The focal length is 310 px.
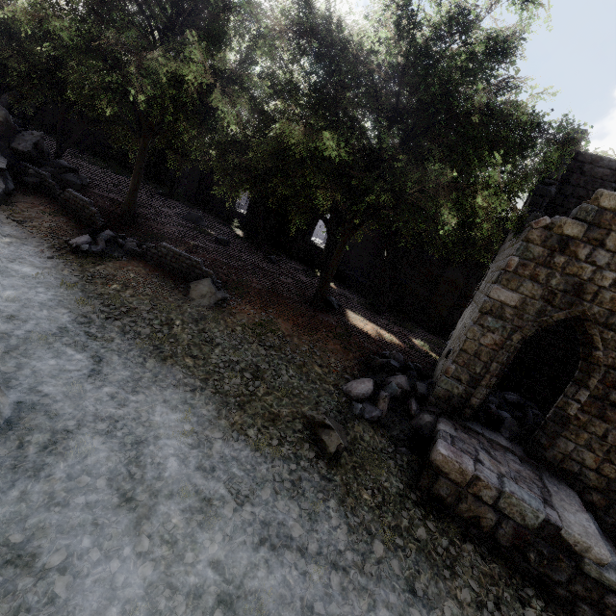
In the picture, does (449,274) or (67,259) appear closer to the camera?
(67,259)

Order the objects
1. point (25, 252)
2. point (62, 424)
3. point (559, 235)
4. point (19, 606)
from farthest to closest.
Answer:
point (25, 252), point (559, 235), point (62, 424), point (19, 606)

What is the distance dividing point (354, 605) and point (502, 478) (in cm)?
424

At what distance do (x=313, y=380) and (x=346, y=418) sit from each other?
4.95 ft

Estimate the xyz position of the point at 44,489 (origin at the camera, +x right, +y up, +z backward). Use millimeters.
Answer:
(-4213, -2904, -4930)

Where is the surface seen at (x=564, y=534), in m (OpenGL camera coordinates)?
(5.15, -4.55, -6.19)

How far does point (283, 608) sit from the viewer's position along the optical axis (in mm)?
4730

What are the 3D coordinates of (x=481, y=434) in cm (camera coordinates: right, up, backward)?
(493, -359, -873)

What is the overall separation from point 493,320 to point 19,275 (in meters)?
13.7

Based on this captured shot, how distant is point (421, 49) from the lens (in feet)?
26.6

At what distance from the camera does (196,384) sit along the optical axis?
7805mm

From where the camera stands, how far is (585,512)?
7.00m

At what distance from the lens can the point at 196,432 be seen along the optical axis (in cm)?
670

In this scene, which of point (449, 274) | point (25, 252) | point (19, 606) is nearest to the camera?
point (19, 606)

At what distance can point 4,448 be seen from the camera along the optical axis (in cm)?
521

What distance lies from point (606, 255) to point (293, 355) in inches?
338

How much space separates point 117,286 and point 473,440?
38.1 feet

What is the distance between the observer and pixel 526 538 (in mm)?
6516

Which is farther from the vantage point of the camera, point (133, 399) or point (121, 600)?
point (133, 399)

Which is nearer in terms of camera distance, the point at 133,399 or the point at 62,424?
the point at 62,424

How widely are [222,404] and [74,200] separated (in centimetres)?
1184

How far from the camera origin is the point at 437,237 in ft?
51.5

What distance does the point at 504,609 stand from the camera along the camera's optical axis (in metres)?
5.86
